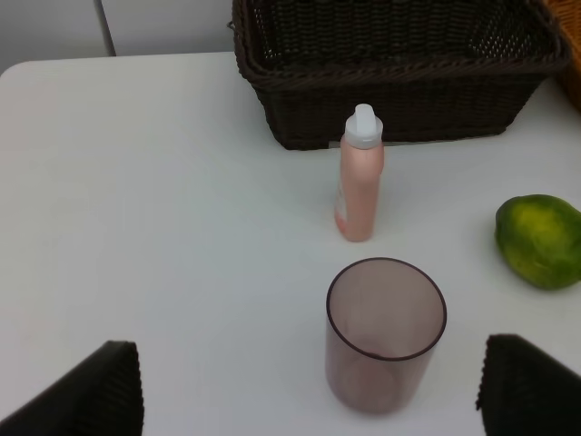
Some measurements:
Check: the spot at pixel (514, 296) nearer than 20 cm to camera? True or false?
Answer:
false
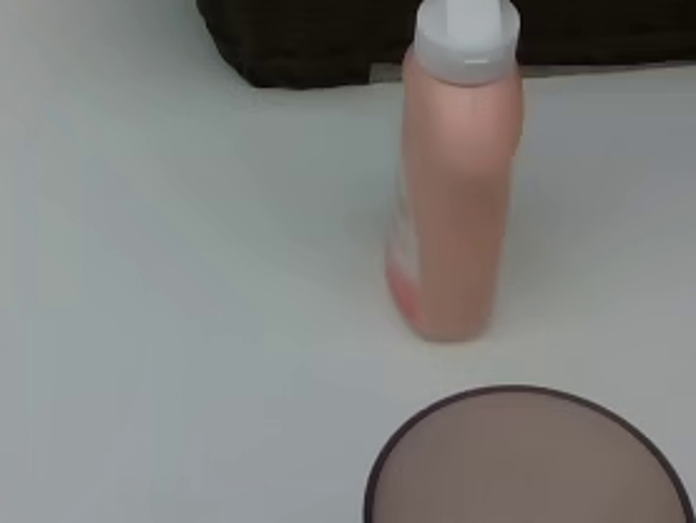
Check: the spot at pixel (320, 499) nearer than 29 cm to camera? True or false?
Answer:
false
